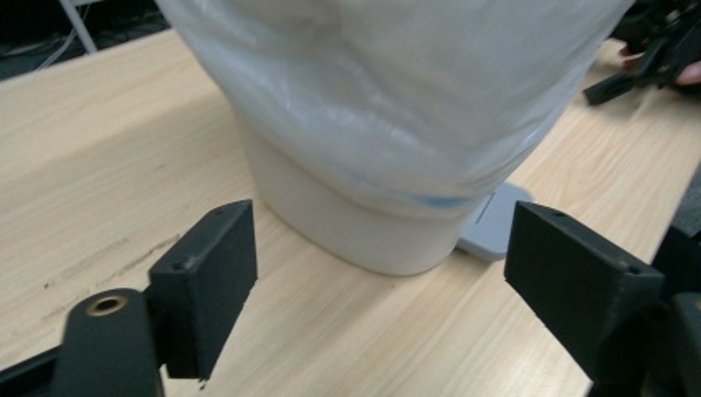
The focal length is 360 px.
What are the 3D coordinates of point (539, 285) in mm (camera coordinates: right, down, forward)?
(47, 21, 88)

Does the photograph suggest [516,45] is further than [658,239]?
No

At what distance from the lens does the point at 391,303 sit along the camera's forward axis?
240 mm

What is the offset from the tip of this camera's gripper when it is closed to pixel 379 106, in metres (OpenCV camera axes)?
(0.002, -0.043, 0.025)

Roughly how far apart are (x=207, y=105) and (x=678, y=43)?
1.545 feet

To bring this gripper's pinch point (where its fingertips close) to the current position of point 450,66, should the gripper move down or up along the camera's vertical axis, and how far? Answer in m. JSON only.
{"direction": "up", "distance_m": 0.050}

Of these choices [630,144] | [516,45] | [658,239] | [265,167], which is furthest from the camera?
[630,144]

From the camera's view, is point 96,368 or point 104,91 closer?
point 96,368

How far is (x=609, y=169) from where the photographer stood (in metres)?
0.33

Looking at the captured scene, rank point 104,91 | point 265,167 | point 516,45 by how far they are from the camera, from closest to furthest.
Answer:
1. point 516,45
2. point 265,167
3. point 104,91

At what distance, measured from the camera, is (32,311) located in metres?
0.23

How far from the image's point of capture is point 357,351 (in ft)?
0.72

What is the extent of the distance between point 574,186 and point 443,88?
0.26m

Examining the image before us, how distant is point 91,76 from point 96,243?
0.27m

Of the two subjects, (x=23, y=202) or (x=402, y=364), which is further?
(x=23, y=202)

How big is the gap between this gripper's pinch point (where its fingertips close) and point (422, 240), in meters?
0.11

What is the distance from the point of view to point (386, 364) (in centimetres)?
21.5

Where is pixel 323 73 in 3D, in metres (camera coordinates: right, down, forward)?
(-0.011, -0.049, 0.141)

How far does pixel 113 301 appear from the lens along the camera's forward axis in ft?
0.21

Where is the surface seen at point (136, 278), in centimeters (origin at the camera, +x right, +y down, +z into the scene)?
(-15.0, 5.6, 24.9)

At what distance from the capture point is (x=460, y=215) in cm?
19.5

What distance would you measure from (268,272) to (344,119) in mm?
147

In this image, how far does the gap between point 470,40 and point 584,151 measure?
306mm

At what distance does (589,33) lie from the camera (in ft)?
0.38

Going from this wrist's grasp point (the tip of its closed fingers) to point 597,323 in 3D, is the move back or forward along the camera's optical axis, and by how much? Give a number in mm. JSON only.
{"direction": "back", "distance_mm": 42}

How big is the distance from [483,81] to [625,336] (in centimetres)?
8.2

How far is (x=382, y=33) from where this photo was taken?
114 millimetres
